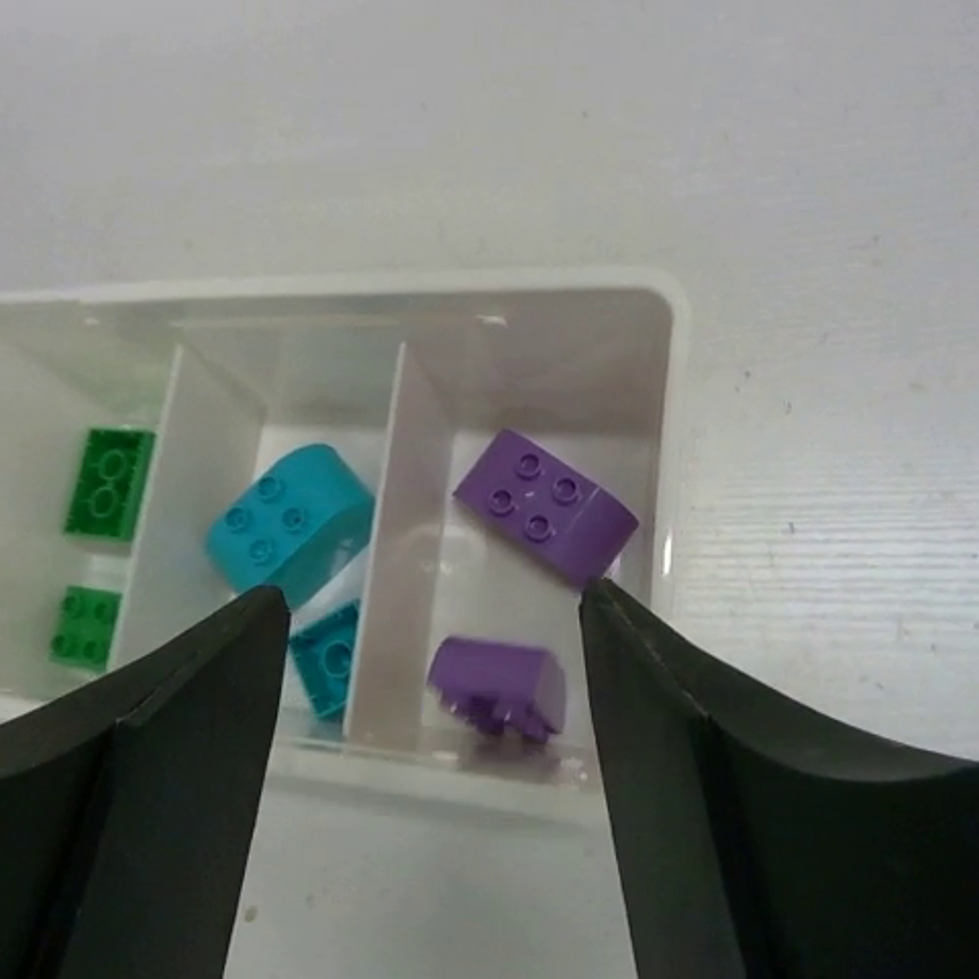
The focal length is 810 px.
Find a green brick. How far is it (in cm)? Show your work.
Pixel: (115, 459)
Edge pixels: (98, 535), (121, 430)
Span in pixels = sqrt((121 - 98)**2 + (535 - 430)**2) = 107 px
True span ~ 4.5 cm
Distance from the camera = focal length * true span / span in pixels = 810 * 4.5 / 107 = 34.1 cm
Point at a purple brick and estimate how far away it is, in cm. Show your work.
Pixel: (519, 488)
Edge pixels: (479, 459), (615, 556)
Span in pixels = sqrt((615 - 479)**2 + (556 - 459)**2) = 167 px
True span ~ 5.9 cm
Distance from the camera = focal length * true span / span in pixels = 810 * 5.9 / 167 = 28.6 cm
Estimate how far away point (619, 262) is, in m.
0.322
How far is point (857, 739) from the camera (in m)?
0.078
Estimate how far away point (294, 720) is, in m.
0.285
